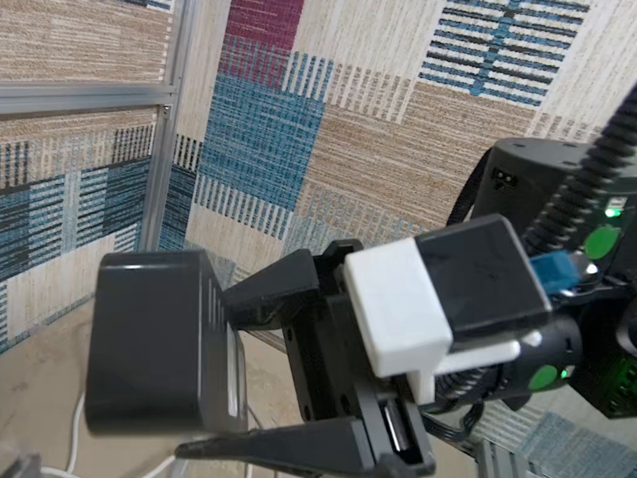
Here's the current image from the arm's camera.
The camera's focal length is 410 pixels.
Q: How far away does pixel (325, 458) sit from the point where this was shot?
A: About 17.6cm from the camera.
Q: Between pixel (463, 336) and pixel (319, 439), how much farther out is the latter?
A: My estimate is 4.5cm.
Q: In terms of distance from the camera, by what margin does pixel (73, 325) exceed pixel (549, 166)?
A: Estimated 42.0cm.
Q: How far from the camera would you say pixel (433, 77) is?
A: Looks like 67.9cm.
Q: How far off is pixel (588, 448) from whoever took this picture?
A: Looks like 77.7cm.
